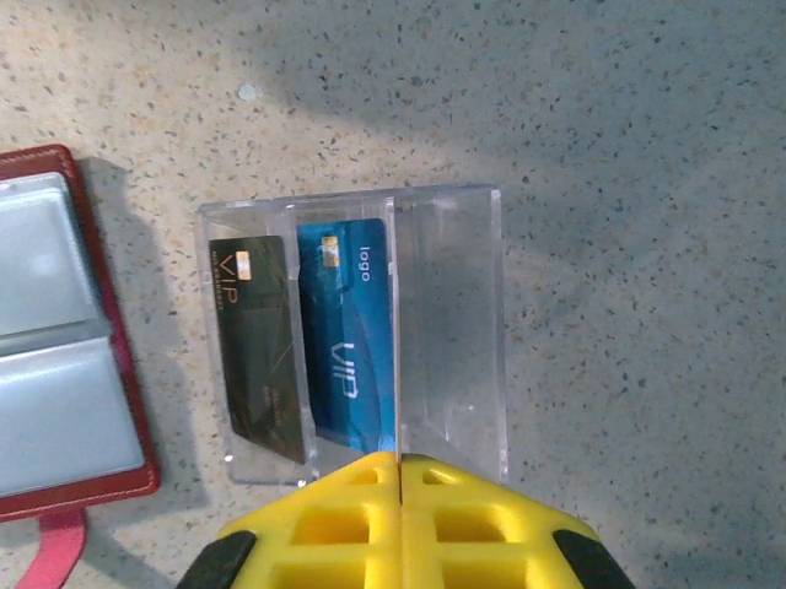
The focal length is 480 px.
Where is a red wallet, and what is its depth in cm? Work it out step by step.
Location: (77, 450)
Endpoints: (79, 174), (79, 508)
Apparent size = 508 - 174 = 334 px
Actual size: about 14.9 cm
Depth = focal length * actual size / apparent size = 480 * 14.9 / 334 = 21.4 cm
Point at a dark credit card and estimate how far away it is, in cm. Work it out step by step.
Location: (249, 269)
Endpoints: (245, 238), (266, 447)
Apparent size = sqrt((266 - 245)^2 + (447 - 238)^2) = 210 px
Actual size: about 8.1 cm
Depth = focal length * actual size / apparent size = 480 * 8.1 / 210 = 18.5 cm
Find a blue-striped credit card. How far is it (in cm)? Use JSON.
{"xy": [345, 295], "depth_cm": 16.2}
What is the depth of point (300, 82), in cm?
20.1
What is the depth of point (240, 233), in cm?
20.1
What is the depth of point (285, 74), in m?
0.200
